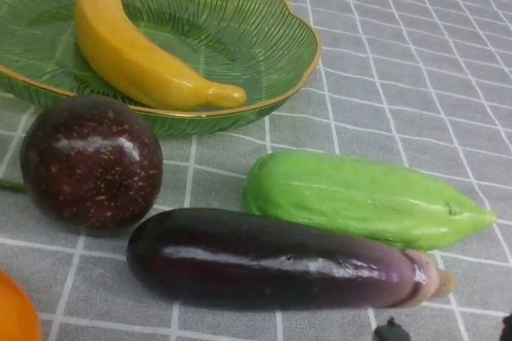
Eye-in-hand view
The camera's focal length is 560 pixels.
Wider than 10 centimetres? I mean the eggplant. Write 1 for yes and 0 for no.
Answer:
0
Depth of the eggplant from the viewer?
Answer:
24.2 centimetres
